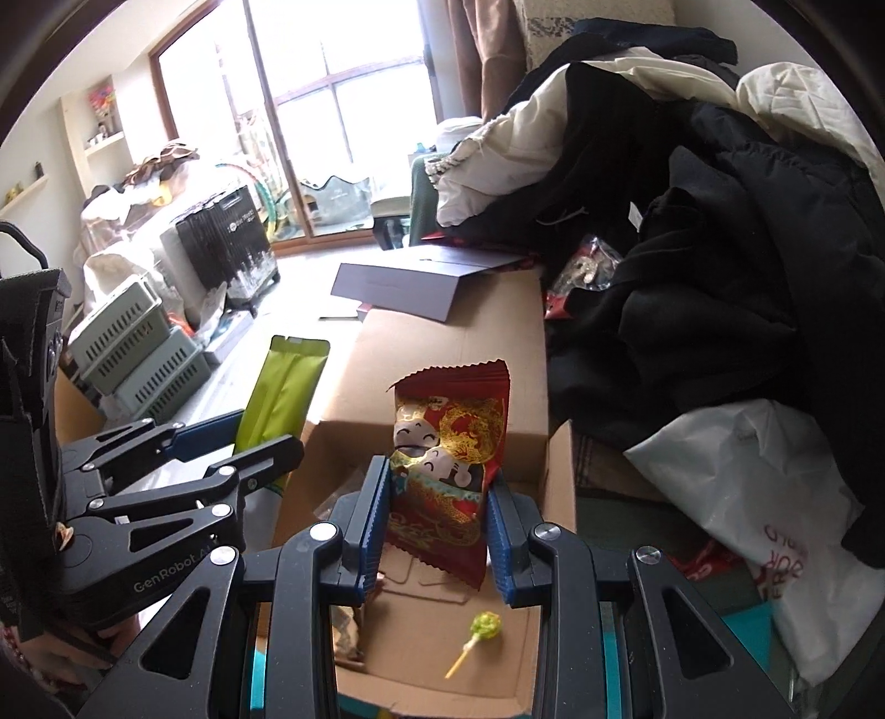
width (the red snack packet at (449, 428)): 3 centimetres
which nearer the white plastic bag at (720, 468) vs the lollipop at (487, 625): the white plastic bag
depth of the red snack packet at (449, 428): 11 centimetres
